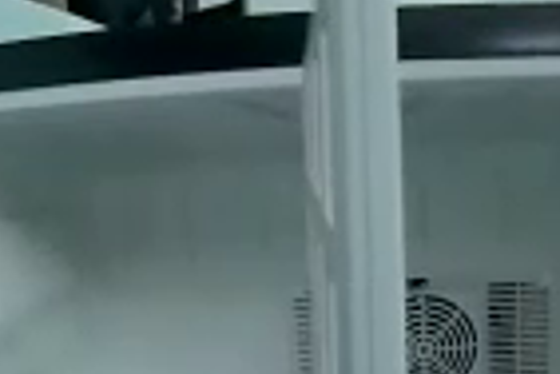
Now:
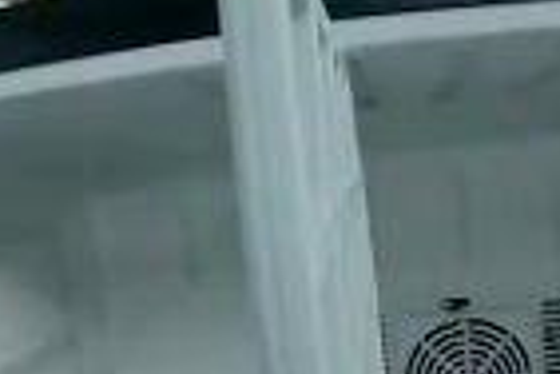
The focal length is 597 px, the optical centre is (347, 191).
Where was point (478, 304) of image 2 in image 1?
[435, 283]
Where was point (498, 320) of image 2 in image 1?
[451, 297]
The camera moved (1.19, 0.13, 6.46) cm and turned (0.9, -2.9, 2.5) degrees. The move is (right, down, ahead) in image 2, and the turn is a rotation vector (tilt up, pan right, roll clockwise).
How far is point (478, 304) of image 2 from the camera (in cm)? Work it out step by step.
Match in image 1: (435, 283)
Lens distortion: small
Corrected for the turn = (435, 283) rotated by (-0.9, 2.9, -2.5) degrees = (471, 289)
Parallax in y = 289 - 304 = -15 px
Pixels from centre = 289 - 191 = 98 px
Depth = (focal length * move down - pixels from centre * move ahead) / parallax = (597 * 0.13 - 98 * 6.46) / (-15) = (77.61 - 633.08) / (-15) = -555.47 / (-15) = 37.0 cm
